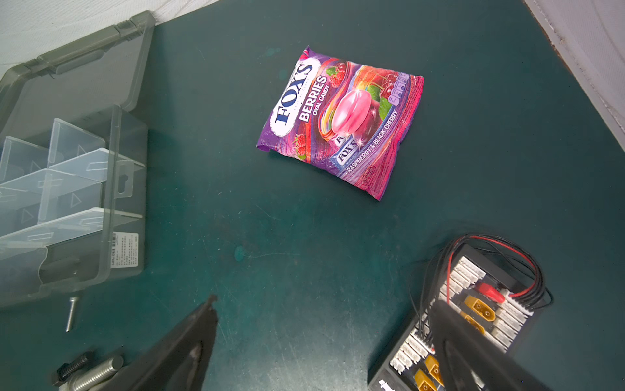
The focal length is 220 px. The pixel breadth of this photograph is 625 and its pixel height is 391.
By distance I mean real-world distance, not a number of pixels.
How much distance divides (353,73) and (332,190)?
0.122 meters

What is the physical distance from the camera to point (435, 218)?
0.215 metres

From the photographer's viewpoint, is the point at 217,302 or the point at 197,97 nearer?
the point at 217,302

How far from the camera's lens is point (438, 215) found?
8.48 inches

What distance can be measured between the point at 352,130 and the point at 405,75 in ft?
0.274

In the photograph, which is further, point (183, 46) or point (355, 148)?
point (183, 46)

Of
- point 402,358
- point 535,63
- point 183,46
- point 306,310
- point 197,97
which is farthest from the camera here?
point 183,46

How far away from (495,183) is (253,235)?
251 millimetres

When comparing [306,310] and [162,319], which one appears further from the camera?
[162,319]

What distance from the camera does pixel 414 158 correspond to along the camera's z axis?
23.4 cm

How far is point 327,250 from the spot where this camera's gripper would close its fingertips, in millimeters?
132

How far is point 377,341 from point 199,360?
0.165m

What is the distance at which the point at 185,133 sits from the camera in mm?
299

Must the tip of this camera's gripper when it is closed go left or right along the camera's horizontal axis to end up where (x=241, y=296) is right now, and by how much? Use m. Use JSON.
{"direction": "left", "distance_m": 0.084}

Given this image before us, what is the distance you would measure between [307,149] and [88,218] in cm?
24.7

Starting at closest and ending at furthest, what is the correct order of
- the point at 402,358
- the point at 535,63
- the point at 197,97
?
the point at 402,358
the point at 535,63
the point at 197,97

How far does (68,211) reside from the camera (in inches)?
9.99

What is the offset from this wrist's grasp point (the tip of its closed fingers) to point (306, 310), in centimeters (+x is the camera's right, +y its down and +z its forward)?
(-1.5, 6.0, 12.1)

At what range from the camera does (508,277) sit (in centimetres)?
17.7

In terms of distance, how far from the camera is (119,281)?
258mm

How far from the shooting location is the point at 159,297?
9.64 inches

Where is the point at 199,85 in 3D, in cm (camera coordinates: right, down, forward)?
(-17.9, -14.1, 31.7)

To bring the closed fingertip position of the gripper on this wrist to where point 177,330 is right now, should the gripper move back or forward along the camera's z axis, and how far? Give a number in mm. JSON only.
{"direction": "back", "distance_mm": 22}

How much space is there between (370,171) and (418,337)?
139 millimetres

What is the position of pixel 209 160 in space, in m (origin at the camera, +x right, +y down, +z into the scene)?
(-0.145, -0.035, 0.280)

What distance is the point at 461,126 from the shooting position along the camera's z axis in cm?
23.4

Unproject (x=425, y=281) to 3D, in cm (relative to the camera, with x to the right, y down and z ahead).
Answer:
(9.2, 7.7, 19.8)
